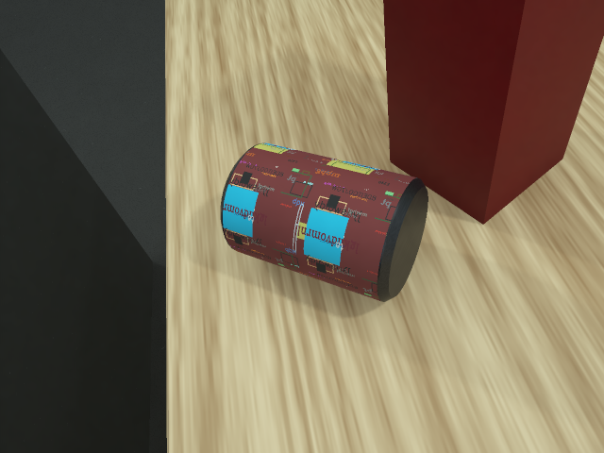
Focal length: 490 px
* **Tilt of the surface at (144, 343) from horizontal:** 90 deg
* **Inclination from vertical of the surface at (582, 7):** 0 deg
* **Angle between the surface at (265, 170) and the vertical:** 83 deg
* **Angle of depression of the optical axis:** 50 deg
